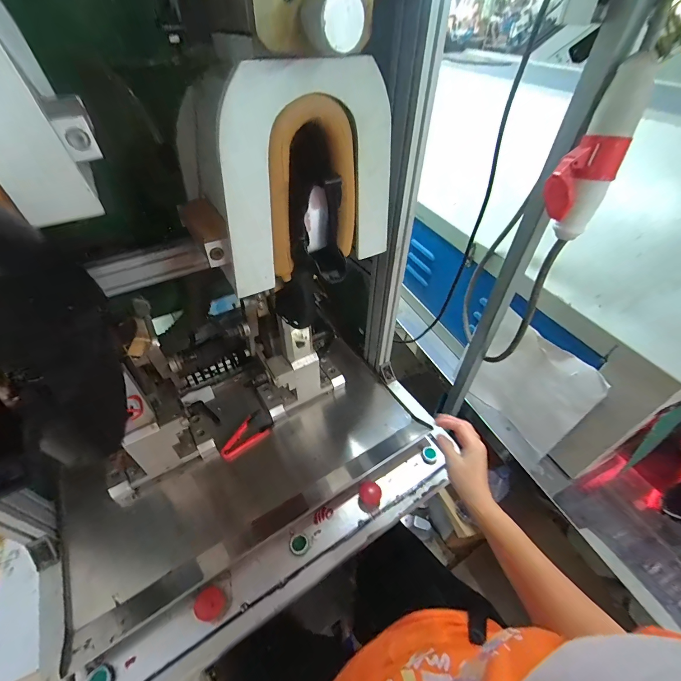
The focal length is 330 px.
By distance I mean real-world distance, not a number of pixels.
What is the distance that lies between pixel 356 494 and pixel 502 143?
0.642 m

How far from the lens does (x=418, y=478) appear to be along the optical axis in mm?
604

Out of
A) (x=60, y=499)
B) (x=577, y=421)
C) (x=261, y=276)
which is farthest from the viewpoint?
(x=577, y=421)

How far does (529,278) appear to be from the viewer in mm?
633

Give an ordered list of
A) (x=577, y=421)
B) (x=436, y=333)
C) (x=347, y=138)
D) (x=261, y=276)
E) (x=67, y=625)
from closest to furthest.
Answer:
1. (x=347, y=138)
2. (x=261, y=276)
3. (x=67, y=625)
4. (x=577, y=421)
5. (x=436, y=333)

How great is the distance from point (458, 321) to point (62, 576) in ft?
2.955

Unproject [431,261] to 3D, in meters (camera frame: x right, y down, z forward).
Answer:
(0.248, -0.215, 0.904)

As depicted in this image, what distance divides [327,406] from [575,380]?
1.592ft

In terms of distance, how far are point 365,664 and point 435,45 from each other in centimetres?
72.5

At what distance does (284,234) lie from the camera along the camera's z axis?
0.342 m

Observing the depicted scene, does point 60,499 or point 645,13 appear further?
point 60,499

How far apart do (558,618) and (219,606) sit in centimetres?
42.7

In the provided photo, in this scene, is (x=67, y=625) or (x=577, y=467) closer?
(x=67, y=625)

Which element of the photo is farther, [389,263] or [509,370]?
[509,370]

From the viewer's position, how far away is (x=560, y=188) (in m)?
0.399

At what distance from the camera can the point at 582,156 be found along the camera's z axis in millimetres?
397

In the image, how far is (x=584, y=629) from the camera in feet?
1.208

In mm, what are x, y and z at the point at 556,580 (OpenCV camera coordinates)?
(258, 287, 396)

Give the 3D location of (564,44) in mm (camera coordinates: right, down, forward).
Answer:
(277, -366, 410)

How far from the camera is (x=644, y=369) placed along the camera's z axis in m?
0.517

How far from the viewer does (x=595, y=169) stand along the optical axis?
0.383 m

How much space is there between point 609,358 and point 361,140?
53.0 centimetres

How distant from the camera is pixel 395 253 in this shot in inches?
21.83
